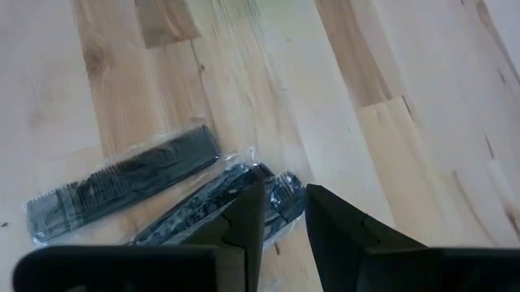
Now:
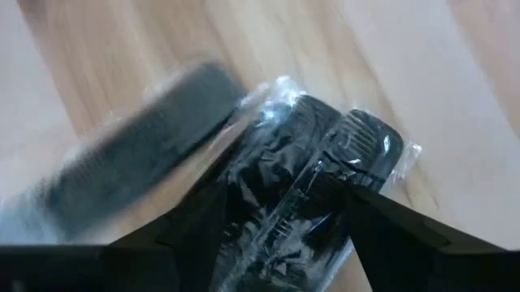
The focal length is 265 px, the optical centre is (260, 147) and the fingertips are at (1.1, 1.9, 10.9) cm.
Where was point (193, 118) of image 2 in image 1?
[185, 160]
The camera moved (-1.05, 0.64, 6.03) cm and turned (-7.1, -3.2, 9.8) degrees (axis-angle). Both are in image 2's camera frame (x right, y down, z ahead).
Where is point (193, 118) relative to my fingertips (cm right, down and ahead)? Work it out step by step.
Match in image 1: (185, 160)
Lens distortion: small
With the camera's turn undone = (185, 160) rotated by (7.1, 3.2, -9.8) degrees = (201, 138)
Shift in y = 138 - 118 = 20 px
Pixels from centre = 138 - 147 = -9 px
Depth = (focal length × move down - pixels from centre × move ahead) / shift = (265 × 0.64 - (-9) × 6.03) / 20 = (169.6 - (-54.27)) / 20 = 223.87 / 20 = 11.2 cm
Right of the camera = (x - centre x) × depth / focal length = (193 - 260) × 11.2 / 265 = -2.8 cm
Down from the camera = (y - centre y) × depth / focal length = (118 - 147) × 11.2 / 265 = -1.2 cm
From the fingertips = (right, down, depth) - fingertips = (-2.8, -1.2, 11.2) - (1.1, 1.9, 10.9) = (-3.9, -3.1, 0.3) cm
If I closed now, would that point be between the fingertips? no
